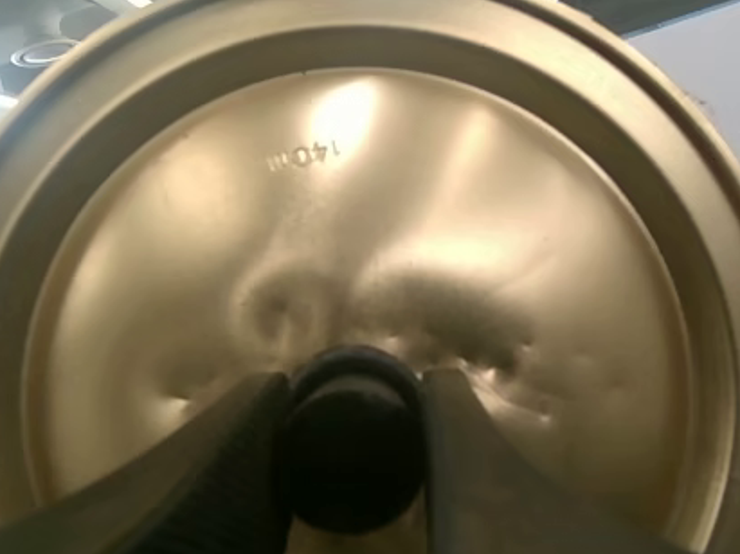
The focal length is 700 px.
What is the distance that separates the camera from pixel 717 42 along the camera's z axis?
0.487 metres

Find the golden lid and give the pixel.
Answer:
(339,268)

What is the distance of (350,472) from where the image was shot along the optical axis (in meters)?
0.118

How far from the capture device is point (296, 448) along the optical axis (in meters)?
0.118

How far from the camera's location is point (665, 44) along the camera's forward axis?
49.3 centimetres
